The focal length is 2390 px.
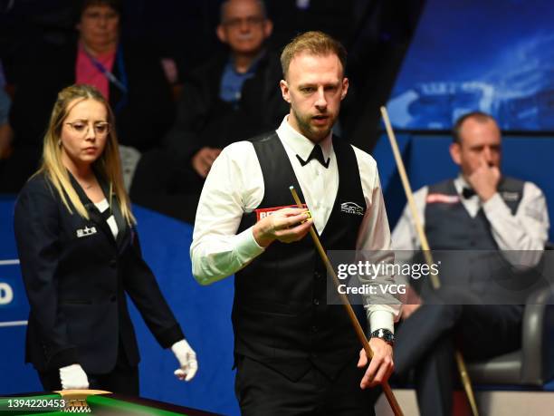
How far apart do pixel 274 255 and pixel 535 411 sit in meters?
3.13

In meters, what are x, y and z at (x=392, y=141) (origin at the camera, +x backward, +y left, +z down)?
(-9.37, -0.45, -0.26)

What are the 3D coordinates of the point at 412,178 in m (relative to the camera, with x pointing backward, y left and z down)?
(-11.04, -0.63, -0.14)

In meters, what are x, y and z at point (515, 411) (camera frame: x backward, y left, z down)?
(-8.77, -0.88, 0.75)

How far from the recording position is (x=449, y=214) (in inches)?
392

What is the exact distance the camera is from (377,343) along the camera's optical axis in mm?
5809

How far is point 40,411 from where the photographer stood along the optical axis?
5.67m

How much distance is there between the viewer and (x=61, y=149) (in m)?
7.31

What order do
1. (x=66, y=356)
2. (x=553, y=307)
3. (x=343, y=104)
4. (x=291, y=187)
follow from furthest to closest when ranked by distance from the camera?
(x=343, y=104)
(x=553, y=307)
(x=66, y=356)
(x=291, y=187)

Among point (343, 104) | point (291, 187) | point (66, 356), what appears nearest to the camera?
point (291, 187)

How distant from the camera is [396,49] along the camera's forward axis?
12258mm

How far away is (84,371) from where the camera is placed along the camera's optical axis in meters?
7.10

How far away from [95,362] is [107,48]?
3.83 m

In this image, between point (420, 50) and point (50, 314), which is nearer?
point (50, 314)

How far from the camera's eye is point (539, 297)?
897 centimetres

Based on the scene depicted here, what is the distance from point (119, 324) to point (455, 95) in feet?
15.6

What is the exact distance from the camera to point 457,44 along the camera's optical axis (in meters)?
12.1

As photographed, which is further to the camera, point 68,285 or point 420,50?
point 420,50

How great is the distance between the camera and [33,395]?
5.84 m

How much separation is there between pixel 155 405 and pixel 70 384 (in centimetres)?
115

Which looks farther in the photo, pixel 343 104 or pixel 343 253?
pixel 343 104

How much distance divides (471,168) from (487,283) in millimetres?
778

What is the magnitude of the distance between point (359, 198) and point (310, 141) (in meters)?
0.19
